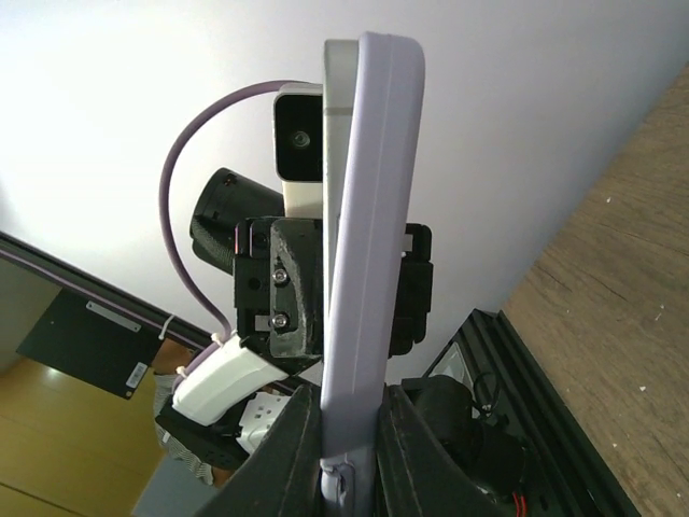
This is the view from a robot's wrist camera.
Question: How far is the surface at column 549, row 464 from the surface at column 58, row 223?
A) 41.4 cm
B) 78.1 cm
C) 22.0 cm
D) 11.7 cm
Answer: B) 78.1 cm

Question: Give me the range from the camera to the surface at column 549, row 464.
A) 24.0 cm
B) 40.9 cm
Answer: B) 40.9 cm

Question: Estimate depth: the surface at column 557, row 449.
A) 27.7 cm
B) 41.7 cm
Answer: B) 41.7 cm

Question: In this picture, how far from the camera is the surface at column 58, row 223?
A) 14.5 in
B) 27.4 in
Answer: B) 27.4 in

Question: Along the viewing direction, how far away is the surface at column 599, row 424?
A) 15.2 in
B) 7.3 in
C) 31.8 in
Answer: A) 15.2 in

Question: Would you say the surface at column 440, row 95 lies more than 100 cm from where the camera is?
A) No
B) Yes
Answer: A) No

